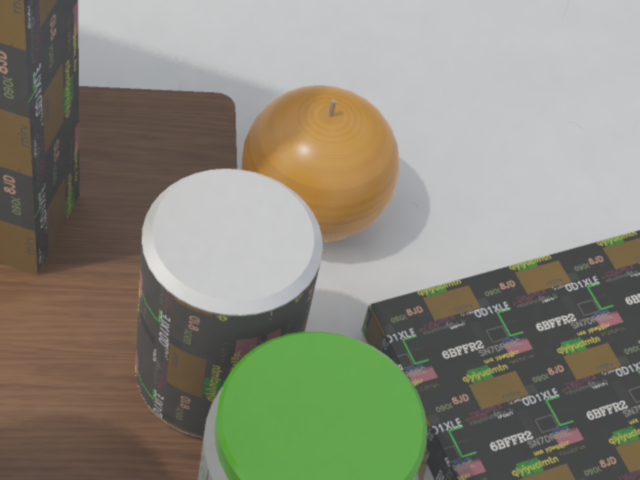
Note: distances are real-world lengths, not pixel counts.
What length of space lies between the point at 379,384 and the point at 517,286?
0.154 meters

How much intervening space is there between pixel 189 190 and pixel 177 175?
14.7 cm

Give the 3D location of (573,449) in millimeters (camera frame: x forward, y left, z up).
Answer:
(631, -114, -95)

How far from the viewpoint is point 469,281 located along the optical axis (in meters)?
0.680

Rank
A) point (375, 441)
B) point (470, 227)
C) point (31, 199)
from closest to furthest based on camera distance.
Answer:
1. point (375, 441)
2. point (31, 199)
3. point (470, 227)

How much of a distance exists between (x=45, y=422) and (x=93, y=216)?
119 mm

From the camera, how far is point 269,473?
1.708ft

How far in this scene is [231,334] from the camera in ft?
1.843

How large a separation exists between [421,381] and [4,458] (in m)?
0.190

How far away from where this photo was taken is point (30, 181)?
618mm

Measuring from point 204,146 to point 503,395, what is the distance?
0.211m

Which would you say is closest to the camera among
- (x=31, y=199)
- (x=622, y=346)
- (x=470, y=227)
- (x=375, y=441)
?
(x=375, y=441)

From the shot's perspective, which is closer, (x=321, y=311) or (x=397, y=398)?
(x=397, y=398)

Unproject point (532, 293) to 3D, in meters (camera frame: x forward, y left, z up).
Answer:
(0.680, -0.103, -0.026)

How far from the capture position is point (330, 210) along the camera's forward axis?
664mm

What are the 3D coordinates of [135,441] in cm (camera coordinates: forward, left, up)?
(63.0, 8.3, -9.1)

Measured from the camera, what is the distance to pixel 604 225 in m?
0.742

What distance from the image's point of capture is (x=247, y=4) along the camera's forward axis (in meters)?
0.806

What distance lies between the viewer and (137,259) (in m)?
0.689

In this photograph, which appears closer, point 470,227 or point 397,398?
point 397,398

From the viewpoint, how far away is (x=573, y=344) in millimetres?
666

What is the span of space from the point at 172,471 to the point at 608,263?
240 mm
